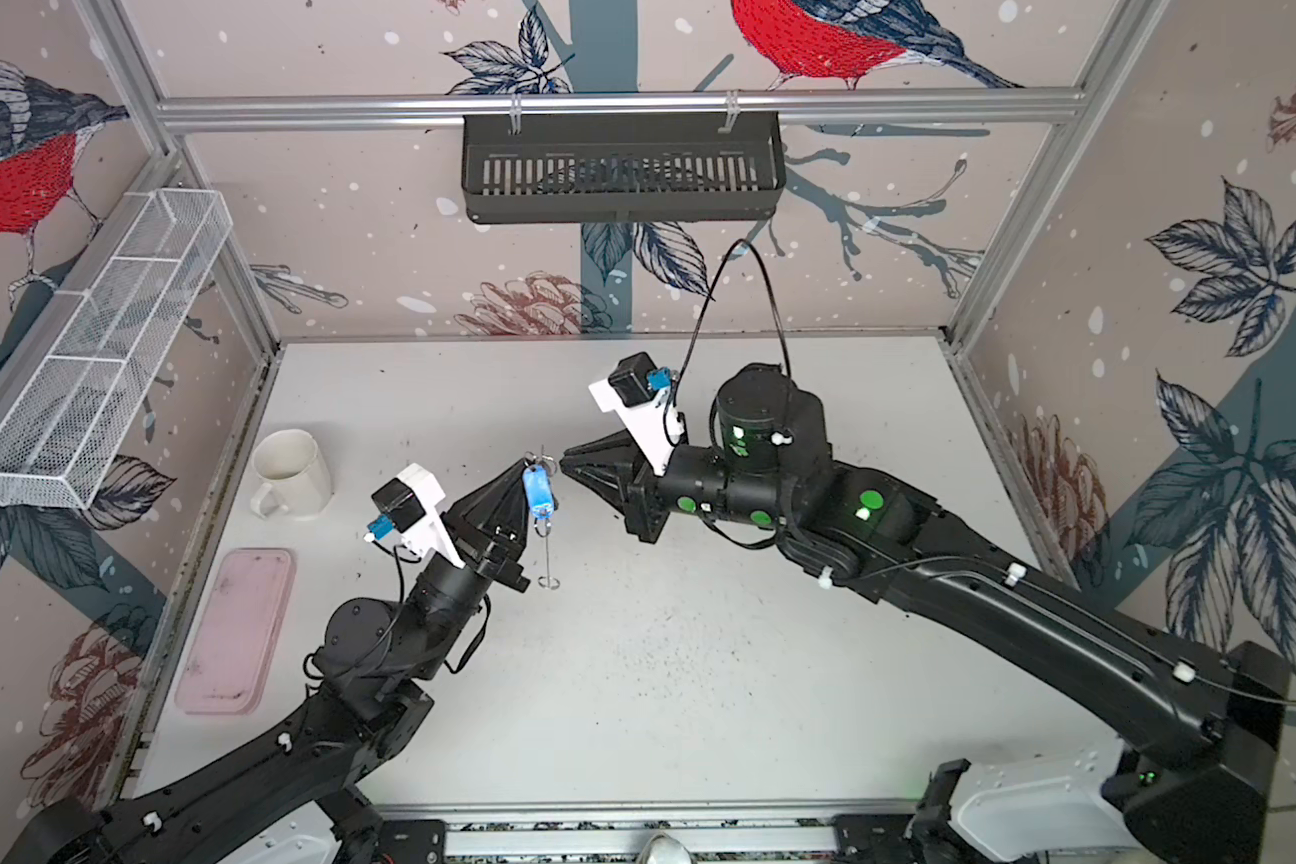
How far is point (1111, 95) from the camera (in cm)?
92.4
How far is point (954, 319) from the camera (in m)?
1.251
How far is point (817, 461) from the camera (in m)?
0.519
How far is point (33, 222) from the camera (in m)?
0.785
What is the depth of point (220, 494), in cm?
112.0
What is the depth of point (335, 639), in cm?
55.5
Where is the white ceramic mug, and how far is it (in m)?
(287, 463), 1.009 m
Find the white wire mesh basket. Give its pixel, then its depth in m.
(65, 428), 0.734 m
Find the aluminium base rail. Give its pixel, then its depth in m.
(743, 856), 0.763 m
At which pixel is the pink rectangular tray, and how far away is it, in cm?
(234, 648), 88.9 cm
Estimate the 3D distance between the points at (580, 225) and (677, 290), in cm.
21.3
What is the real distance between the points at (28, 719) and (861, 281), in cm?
126.0
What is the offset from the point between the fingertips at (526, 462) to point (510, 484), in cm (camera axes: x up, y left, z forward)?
-1.8, 1.3, -1.6
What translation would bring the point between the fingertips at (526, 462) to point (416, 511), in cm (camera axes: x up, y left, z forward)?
-3.2, 8.2, -8.3
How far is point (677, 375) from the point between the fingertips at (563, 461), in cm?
15.3
